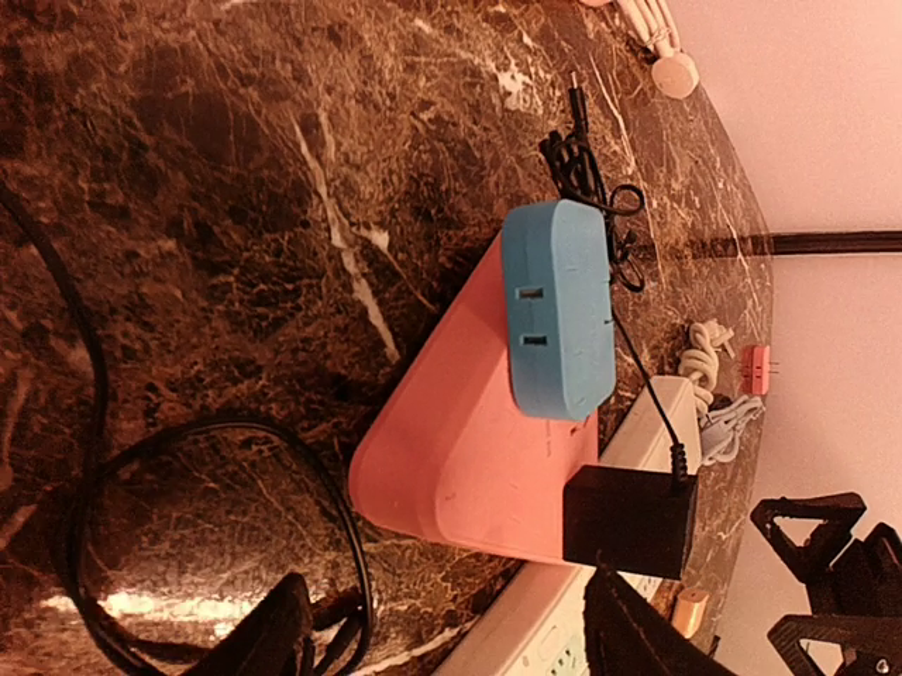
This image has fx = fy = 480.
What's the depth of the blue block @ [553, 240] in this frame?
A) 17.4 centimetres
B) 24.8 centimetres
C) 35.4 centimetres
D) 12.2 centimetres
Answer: D
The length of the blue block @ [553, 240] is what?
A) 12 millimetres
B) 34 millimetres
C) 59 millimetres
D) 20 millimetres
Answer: C
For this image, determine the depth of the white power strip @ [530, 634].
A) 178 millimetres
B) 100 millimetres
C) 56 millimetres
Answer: A
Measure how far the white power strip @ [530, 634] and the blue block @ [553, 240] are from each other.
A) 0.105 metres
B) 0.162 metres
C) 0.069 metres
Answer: B
